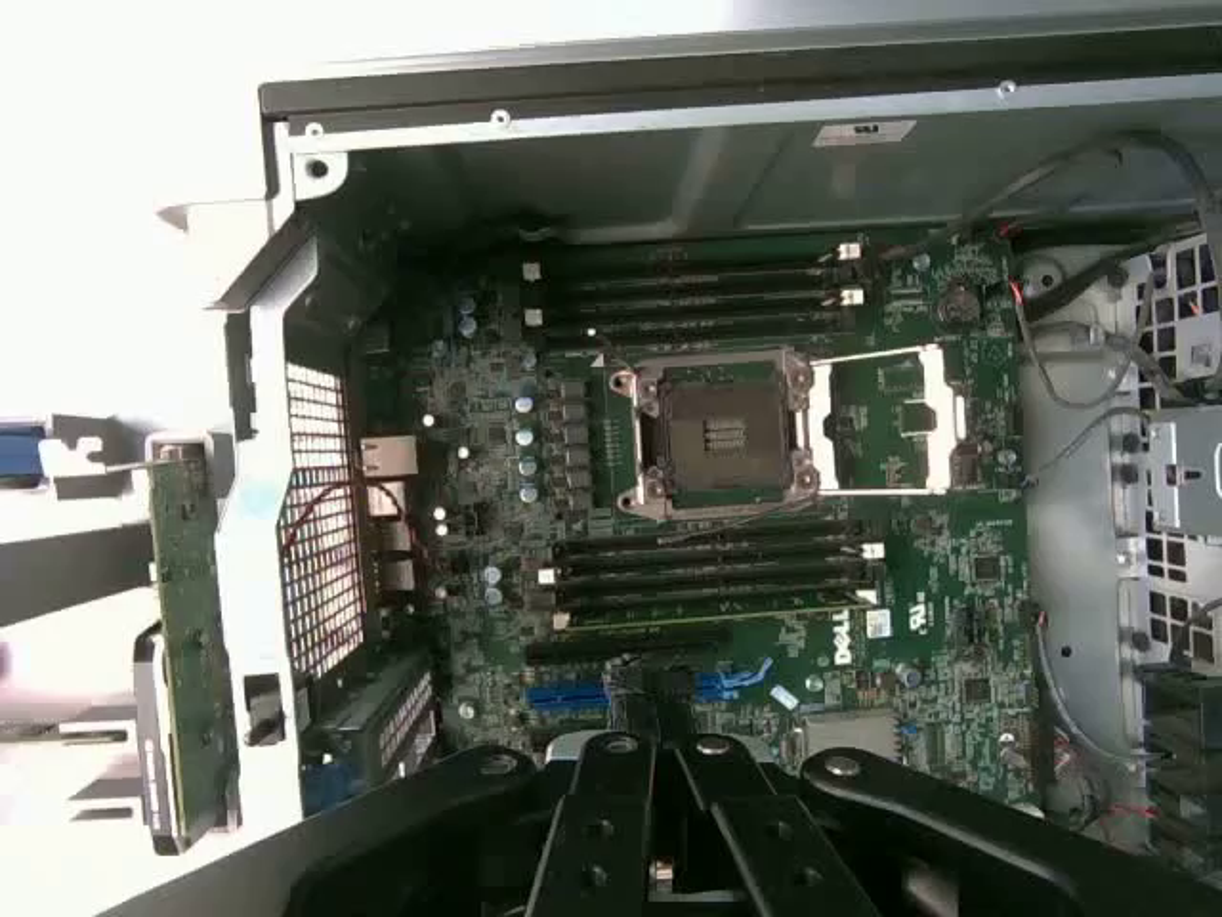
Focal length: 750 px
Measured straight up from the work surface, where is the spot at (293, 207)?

16.4 cm.

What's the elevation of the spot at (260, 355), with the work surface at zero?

15.1 cm.

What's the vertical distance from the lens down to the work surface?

36.8 cm.

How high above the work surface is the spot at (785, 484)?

1.8 cm.

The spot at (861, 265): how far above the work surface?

3.3 cm.

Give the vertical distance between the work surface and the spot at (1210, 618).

4.4 cm.

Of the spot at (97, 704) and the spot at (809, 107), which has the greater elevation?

The spot at (809, 107).

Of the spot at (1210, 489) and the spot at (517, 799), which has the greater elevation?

The spot at (517, 799).

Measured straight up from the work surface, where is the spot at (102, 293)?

0.0 cm.

